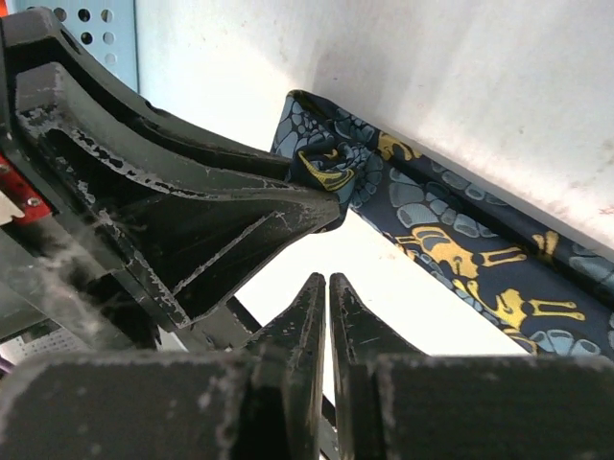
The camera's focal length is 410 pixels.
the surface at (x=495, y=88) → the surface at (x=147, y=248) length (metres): 0.144
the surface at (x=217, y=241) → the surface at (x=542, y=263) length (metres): 0.129
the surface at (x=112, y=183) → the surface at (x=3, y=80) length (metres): 0.033
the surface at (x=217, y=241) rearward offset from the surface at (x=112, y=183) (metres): 0.037
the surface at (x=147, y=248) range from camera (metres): 0.131
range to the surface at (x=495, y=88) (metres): 0.162
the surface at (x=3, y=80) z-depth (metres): 0.100
